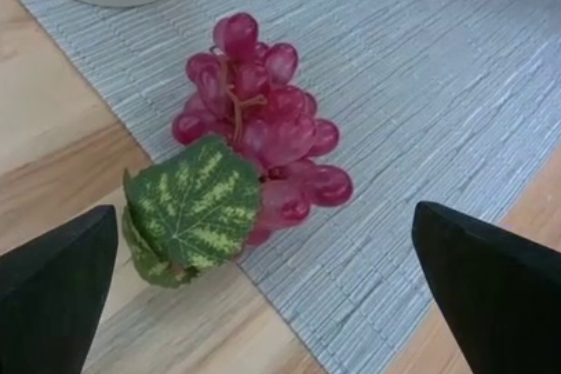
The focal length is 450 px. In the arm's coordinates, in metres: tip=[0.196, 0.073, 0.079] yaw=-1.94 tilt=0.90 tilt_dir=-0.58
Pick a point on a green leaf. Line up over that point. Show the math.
Green leaf: at (199, 200)
Where the gripper would land: (223, 268)
Error right in the image ≈ -0.008 m
Error up in the image ≈ 0.024 m
Image right, in the arm's axes = (cos(yaw), sin(yaw)) = (cos(-1.94), sin(-1.94)) = (-0.361, -0.933)
Image up, in the arm's axes = (-sin(yaw), cos(yaw)) = (0.933, -0.361)
Move = error right * image right + error up * image up = -0.008 * (-0.361, -0.933) + 0.024 * (0.933, -0.361) = (0.025, -0.001) m
Goal = tip + move = (0.196, 0.073) + (0.025, -0.001) = (0.221, 0.072) m
Length of the move = sqrt(0.025^2 + (-0.001)^2) = 0.025 m
Lined up before moving (within 0.02 m)? 0.025 >= 0.02, so no
